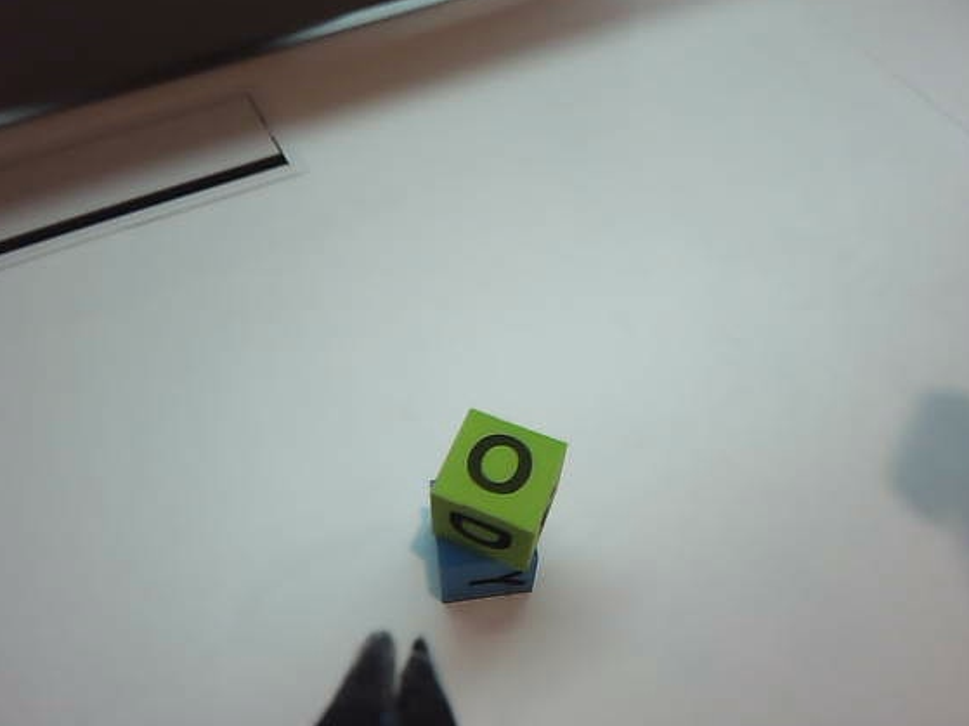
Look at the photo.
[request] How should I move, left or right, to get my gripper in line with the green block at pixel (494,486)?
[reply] right
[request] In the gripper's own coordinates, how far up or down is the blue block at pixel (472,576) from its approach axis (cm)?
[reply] down 21.3cm
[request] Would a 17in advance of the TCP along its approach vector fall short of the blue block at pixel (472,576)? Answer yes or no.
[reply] no
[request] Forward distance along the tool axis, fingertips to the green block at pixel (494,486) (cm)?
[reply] approximately 22.0cm
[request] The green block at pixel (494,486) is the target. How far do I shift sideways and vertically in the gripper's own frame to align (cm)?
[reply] right 1.5cm; down 14.7cm
